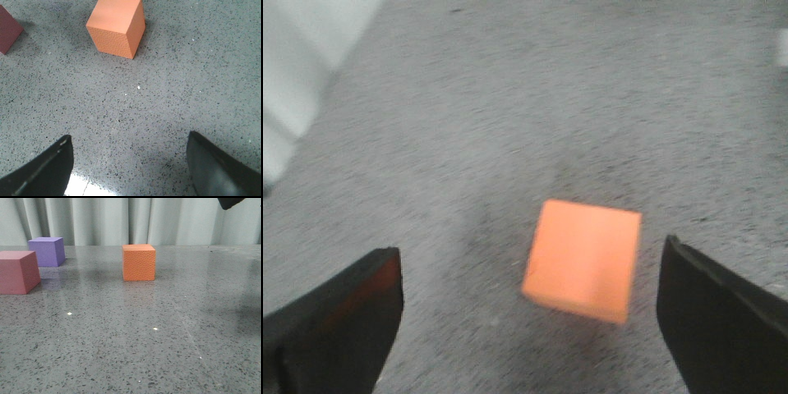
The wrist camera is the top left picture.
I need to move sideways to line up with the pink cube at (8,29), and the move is 21cm left.
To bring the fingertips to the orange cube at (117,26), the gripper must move 2cm left, 6cm up and 18cm forward.
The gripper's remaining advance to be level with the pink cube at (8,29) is 26cm.
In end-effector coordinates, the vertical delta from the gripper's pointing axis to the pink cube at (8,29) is 5cm up.
